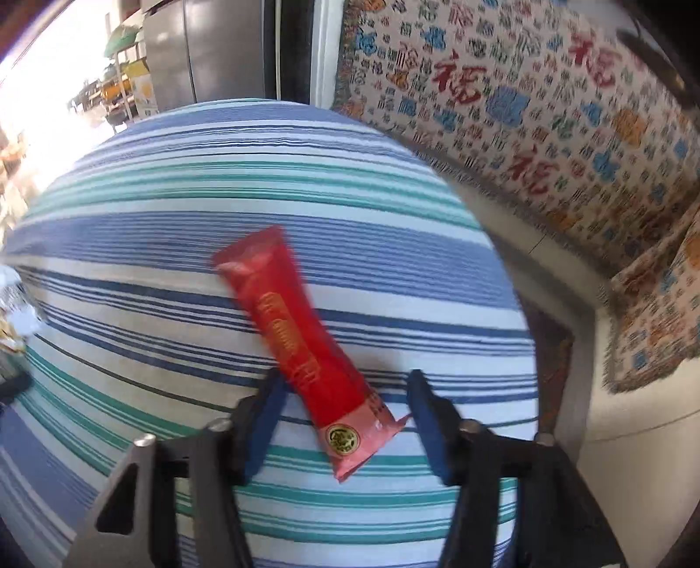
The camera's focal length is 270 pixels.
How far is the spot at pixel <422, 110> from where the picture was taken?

It's 49.8 cm away.

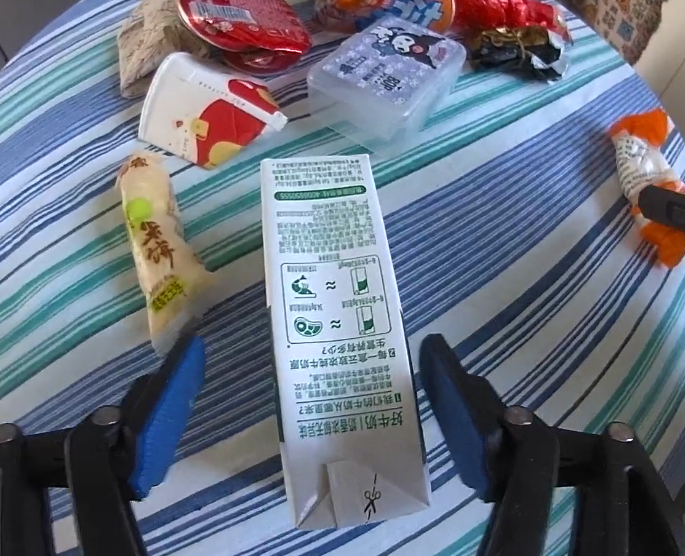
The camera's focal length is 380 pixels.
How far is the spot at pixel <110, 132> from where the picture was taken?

It's 18.3 cm away.

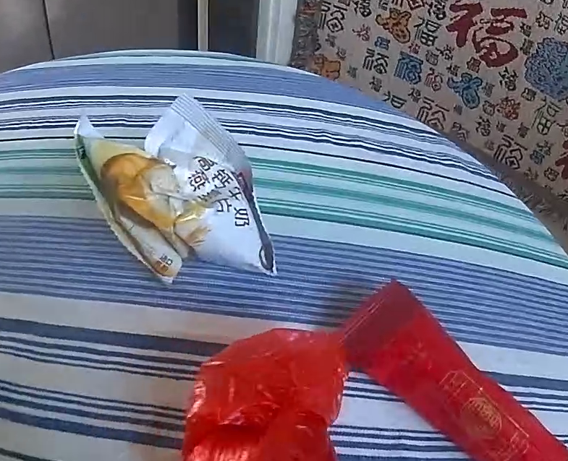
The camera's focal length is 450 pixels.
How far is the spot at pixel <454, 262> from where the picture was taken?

It's 22.0 cm away.

